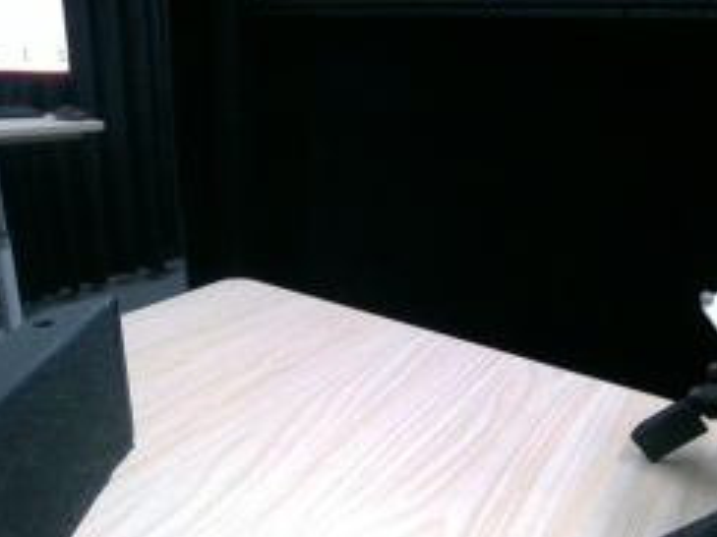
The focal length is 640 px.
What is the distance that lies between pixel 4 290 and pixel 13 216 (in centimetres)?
40.7

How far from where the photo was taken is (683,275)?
3.756 feet

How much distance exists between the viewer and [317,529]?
329 mm

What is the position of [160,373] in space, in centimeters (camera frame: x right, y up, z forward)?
(-14.9, -7.9, 48.5)

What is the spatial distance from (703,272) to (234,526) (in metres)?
1.049

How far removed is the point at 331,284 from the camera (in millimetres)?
1797

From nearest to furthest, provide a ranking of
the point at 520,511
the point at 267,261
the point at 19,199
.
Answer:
the point at 520,511, the point at 267,261, the point at 19,199

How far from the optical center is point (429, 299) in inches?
61.45

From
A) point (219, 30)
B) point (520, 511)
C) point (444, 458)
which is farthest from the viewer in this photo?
point (219, 30)

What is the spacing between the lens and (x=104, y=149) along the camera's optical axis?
2.521 metres

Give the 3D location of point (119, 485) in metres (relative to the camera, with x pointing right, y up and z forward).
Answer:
(-0.134, -0.122, 0.360)

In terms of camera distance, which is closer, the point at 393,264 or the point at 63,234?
the point at 393,264

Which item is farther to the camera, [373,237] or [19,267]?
[19,267]

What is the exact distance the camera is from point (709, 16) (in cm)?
101.0

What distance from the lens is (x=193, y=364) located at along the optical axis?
0.499 meters

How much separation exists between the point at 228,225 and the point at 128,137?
1.071m

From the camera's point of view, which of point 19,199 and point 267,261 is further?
point 19,199

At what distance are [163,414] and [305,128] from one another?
138.0 centimetres

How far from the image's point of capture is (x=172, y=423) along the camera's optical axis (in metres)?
0.421

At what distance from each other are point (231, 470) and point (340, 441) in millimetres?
71

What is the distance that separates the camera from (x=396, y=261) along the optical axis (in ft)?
5.284

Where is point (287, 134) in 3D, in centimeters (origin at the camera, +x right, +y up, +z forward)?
(-19.0, 36.1, 174.0)

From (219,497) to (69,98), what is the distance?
7.610 feet
